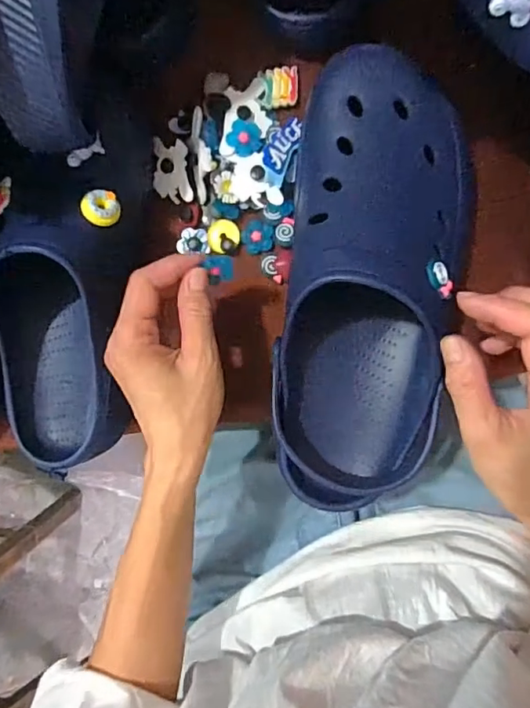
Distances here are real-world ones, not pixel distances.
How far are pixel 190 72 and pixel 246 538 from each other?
0.40 metres

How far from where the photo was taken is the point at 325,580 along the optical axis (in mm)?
433

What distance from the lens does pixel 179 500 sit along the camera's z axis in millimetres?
329

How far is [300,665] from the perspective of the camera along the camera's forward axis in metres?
0.32

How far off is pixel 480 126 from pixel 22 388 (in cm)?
39.6

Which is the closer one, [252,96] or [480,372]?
[480,372]

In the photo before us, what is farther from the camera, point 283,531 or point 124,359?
point 283,531

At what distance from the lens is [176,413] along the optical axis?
1.014 feet

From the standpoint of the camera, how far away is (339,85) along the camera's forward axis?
0.34 m

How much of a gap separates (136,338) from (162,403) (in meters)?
0.04

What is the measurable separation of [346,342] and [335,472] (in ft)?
0.31

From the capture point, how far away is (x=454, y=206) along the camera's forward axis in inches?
13.54

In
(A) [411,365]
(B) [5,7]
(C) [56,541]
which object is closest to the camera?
(B) [5,7]

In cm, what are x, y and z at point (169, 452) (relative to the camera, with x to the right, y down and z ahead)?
(-5.7, 5.9, 32.0)

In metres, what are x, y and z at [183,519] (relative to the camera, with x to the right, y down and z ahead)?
(-0.053, 0.106, 0.342)

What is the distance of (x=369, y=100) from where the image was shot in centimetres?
33.4

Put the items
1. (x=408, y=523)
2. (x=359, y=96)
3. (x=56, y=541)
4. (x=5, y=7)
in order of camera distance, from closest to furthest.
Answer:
1. (x=5, y=7)
2. (x=359, y=96)
3. (x=408, y=523)
4. (x=56, y=541)

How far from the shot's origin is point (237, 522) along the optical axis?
0.50 meters

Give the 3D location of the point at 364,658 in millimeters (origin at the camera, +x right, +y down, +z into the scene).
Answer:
(66, 201, 352)

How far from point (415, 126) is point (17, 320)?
30.8cm

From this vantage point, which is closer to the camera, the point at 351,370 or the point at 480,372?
the point at 480,372

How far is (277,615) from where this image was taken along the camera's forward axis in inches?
16.47

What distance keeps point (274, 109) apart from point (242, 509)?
345 mm
